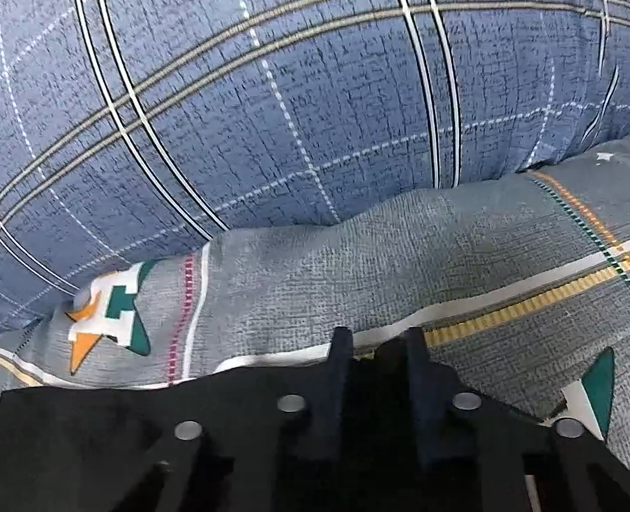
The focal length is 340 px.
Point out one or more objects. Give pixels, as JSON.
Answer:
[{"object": "pants", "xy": [60, 450]}]

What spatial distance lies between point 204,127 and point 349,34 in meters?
0.09

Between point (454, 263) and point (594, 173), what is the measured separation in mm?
137

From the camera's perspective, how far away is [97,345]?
177 mm

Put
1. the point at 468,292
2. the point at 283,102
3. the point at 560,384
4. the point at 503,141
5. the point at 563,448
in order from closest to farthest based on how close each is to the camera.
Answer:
the point at 563,448 < the point at 560,384 < the point at 468,292 < the point at 283,102 < the point at 503,141

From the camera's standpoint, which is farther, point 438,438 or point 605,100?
point 605,100

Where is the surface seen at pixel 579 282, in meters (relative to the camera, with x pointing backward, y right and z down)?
(-0.113, 0.109, 0.012)

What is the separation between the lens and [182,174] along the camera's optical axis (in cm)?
18.3

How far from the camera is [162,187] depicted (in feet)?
0.61

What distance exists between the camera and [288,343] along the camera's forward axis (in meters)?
0.14

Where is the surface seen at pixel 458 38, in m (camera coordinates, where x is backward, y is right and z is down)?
(-0.142, 0.070, -0.115)

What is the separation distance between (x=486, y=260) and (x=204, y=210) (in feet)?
0.52

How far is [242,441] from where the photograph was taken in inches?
2.72

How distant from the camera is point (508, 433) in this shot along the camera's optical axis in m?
0.06

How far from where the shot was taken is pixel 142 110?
0.518 ft

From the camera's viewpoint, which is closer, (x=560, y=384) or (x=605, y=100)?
(x=560, y=384)

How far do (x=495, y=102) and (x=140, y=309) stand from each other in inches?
9.62

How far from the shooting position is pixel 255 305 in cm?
15.4
